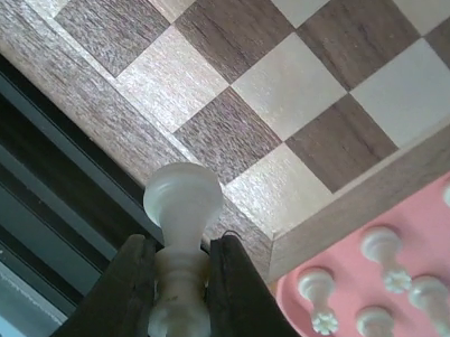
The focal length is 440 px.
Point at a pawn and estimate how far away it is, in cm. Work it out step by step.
Position in the image: (317, 284)
Edge pixels: (314, 267), (320, 333)
Apparent size = √((320 − 314)² + (333 − 267)²) = 66 px
Physical size ≈ 2.9 cm
Distance from the camera = focal length × physical size ÷ apparent size = 440 × 2.9 ÷ 66 = 19.3 cm
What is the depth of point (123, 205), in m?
0.22
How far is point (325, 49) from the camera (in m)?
0.15
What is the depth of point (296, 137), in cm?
16.6
